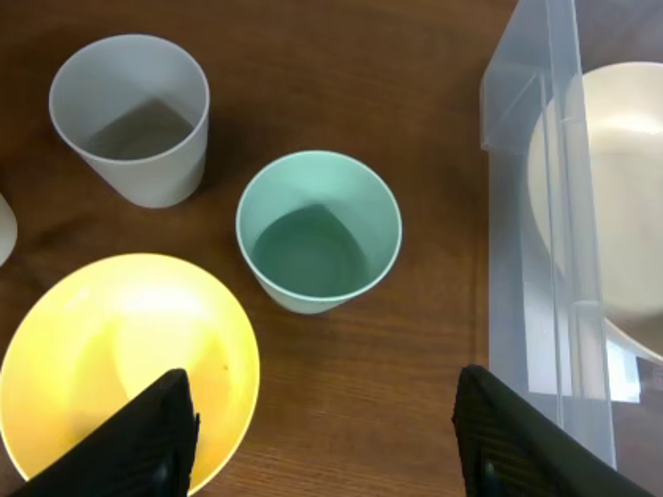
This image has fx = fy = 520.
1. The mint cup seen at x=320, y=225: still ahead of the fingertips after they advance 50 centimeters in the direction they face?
no
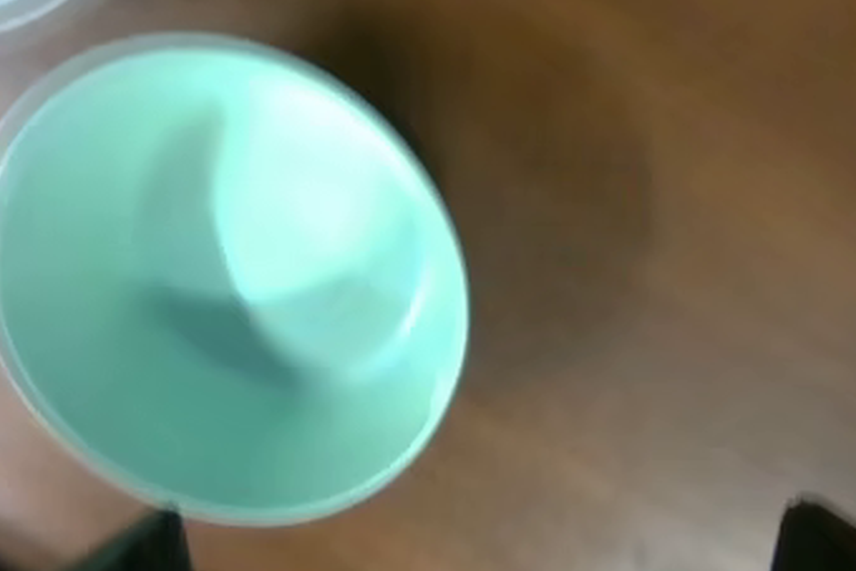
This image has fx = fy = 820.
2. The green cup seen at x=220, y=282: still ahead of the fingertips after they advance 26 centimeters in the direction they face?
no
